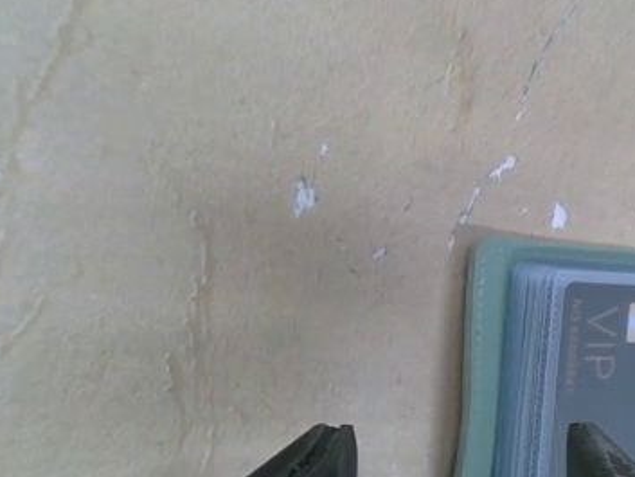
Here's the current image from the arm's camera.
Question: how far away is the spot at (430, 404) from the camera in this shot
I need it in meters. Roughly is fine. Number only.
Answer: 0.20

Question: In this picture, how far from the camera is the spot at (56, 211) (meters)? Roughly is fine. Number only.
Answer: 0.18

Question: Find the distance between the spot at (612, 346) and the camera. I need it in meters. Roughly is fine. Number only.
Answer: 0.19

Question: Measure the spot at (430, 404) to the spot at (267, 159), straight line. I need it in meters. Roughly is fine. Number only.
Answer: 0.07

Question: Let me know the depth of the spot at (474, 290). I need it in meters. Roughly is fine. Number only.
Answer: 0.20

